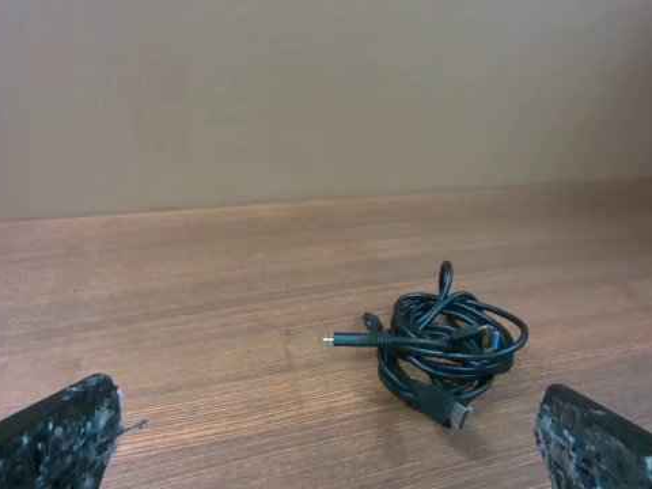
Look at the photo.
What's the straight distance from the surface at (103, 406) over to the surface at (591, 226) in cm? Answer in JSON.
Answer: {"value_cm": 67.3}
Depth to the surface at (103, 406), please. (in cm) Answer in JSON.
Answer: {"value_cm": 9.0}
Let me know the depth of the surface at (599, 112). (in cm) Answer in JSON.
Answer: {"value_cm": 71.5}
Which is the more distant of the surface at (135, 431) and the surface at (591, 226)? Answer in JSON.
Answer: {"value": "surface at (591, 226)"}
